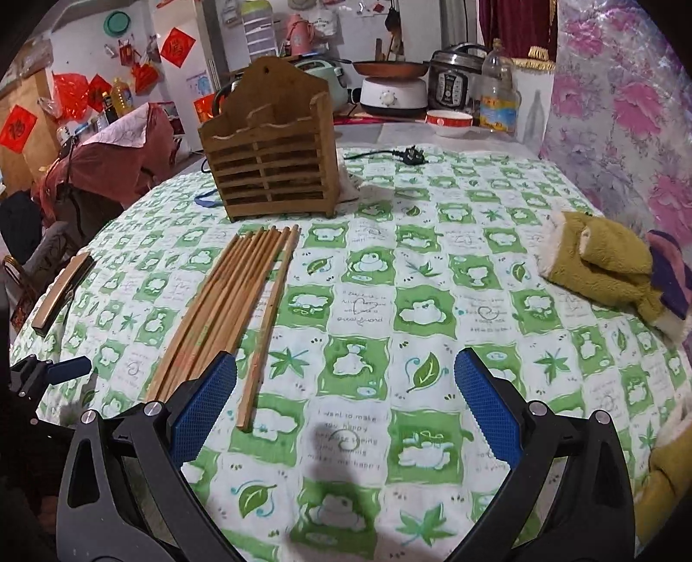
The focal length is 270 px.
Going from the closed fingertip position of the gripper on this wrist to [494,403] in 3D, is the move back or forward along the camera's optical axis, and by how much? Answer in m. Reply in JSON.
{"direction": "back", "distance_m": 0.058}

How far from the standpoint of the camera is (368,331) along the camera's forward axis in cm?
17.9

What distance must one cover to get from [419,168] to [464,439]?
0.375 metres

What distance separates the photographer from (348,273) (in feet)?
0.740

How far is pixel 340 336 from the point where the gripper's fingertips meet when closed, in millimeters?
50

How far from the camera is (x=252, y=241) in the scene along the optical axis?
27.3 centimetres

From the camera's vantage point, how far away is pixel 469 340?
0.531ft

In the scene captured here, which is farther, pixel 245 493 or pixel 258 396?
pixel 258 396

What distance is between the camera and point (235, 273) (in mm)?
238

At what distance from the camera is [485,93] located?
510mm

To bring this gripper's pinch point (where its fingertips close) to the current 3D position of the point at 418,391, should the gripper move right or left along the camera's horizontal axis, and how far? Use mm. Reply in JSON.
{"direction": "right", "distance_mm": 41}

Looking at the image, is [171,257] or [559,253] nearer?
[559,253]

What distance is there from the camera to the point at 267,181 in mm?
280

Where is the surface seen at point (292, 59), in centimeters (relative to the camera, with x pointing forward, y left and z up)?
(145.7, 39.9, 161.4)

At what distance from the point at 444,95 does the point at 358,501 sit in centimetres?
91.7

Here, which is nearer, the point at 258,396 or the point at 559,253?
the point at 258,396

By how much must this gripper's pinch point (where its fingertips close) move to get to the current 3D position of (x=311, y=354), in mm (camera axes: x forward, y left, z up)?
(42, 24, -15)

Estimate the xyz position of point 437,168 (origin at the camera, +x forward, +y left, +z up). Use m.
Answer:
(0.379, -0.145, 0.170)

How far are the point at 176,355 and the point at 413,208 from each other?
281 millimetres

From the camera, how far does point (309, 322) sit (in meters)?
0.191

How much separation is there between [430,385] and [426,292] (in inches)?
3.00

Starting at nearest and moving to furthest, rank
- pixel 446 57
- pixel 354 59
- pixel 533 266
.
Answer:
1. pixel 533 266
2. pixel 446 57
3. pixel 354 59

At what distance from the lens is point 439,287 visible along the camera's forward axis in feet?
0.657

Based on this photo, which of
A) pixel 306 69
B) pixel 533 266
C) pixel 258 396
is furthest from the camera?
pixel 306 69

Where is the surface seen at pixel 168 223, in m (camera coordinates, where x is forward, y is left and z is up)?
(0.342, 0.277, 0.083)

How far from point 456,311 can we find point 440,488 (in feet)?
0.398

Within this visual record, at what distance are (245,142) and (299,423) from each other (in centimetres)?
26.8
